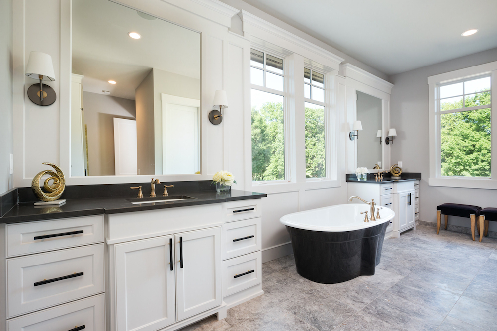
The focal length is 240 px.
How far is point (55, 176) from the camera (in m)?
1.554
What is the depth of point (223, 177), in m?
2.201
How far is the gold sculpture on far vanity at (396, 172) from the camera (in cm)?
491.4
